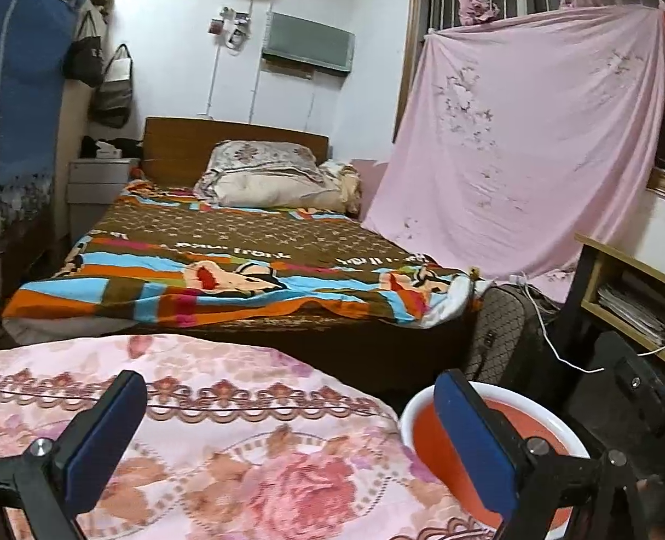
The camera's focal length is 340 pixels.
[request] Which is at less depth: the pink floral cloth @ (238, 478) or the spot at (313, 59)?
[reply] The pink floral cloth @ (238, 478).
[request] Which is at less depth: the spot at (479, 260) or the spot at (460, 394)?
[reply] The spot at (460, 394).
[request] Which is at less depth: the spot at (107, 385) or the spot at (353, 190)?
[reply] The spot at (107, 385).
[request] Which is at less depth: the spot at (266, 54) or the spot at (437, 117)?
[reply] The spot at (437, 117).
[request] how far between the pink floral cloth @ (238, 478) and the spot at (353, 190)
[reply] 2.12 metres.
